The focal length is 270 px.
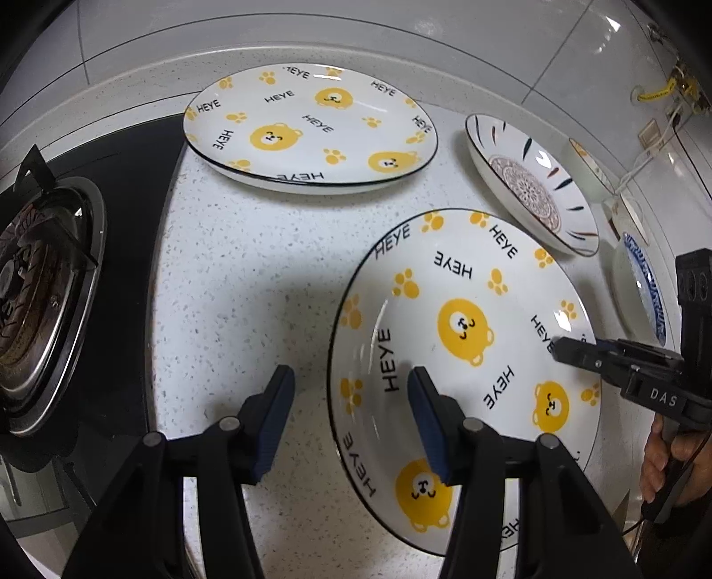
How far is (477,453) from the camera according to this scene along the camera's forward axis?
0.06 m

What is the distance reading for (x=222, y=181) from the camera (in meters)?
0.16

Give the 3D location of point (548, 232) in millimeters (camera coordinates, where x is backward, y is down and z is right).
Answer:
(-175, -53, 158)

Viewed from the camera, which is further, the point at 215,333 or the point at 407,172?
the point at 407,172

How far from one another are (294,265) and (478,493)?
13.5cm

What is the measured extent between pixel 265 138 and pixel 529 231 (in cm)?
24.0

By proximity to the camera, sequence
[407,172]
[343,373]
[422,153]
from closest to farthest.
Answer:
1. [343,373]
2. [407,172]
3. [422,153]

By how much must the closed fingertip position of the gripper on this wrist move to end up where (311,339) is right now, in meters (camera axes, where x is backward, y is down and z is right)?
(-0.007, -0.014, -0.021)

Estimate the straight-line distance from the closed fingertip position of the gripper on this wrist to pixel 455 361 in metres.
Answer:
0.06

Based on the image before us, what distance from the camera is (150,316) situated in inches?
4.60

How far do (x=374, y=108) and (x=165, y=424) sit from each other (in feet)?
0.98

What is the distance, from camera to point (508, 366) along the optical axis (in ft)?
0.48

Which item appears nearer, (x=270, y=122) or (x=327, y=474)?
(x=327, y=474)

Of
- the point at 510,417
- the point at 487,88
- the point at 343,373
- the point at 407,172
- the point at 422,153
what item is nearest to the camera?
the point at 343,373

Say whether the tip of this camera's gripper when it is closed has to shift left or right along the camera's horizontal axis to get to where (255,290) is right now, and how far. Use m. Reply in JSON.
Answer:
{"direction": "left", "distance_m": 0.051}

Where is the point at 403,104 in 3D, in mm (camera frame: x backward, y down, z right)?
(-211, -186, 49)

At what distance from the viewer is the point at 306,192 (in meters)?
0.15

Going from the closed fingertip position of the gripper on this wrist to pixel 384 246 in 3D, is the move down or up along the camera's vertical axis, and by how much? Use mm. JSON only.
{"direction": "up", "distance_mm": 61}

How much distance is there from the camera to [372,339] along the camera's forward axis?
0.13m

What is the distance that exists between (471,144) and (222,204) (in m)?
0.21

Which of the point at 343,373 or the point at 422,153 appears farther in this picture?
the point at 422,153

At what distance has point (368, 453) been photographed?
0.334 ft

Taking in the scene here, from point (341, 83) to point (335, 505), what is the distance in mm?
345

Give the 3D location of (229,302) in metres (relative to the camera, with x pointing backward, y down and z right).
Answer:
(-0.132, 0.002, -0.064)

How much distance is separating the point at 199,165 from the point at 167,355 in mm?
138

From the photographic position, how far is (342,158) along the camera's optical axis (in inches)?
7.26

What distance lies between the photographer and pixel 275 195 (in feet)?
0.54
